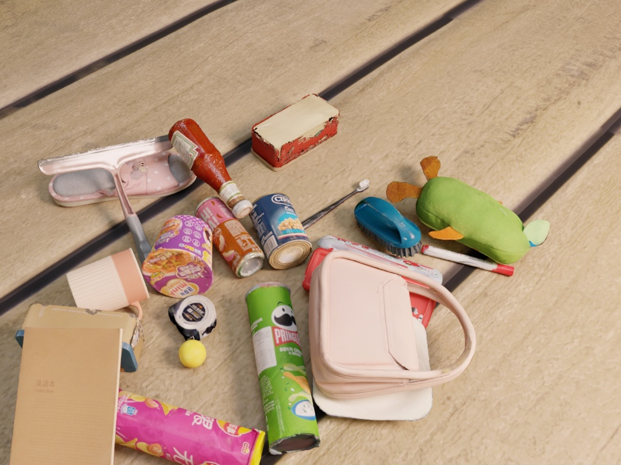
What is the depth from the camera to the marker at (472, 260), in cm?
97.4
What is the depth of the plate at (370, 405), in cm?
84.7
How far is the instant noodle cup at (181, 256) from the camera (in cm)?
94.4
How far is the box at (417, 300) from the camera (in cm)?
94.4
